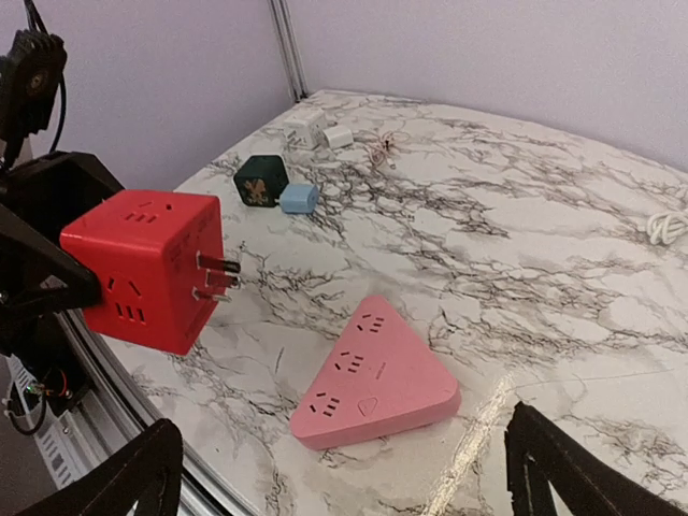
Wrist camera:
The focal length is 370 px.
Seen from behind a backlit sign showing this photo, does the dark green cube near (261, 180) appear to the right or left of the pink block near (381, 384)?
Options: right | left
right
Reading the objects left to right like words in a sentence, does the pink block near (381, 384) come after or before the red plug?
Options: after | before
after
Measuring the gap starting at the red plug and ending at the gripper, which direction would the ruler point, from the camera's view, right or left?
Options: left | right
right
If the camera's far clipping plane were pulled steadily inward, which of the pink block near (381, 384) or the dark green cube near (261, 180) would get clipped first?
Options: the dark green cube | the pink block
the dark green cube
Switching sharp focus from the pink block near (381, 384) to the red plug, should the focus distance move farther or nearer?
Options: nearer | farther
nearer
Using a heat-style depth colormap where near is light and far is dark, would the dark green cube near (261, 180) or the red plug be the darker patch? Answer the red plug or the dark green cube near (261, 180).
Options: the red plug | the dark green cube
the dark green cube
